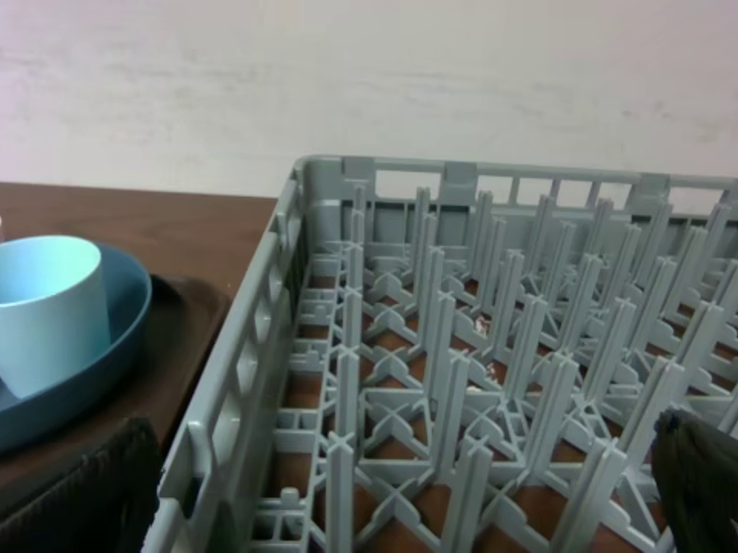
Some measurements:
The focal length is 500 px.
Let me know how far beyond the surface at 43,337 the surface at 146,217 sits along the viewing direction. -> ~27.9 cm
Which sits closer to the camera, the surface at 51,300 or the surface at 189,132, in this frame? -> the surface at 51,300
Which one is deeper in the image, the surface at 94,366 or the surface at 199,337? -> the surface at 199,337
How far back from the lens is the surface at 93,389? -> ~30.8 cm
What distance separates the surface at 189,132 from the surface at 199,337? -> ~30.1 cm
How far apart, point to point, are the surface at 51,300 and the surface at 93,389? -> ~6.6 cm
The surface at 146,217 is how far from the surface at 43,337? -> ~30.3 cm
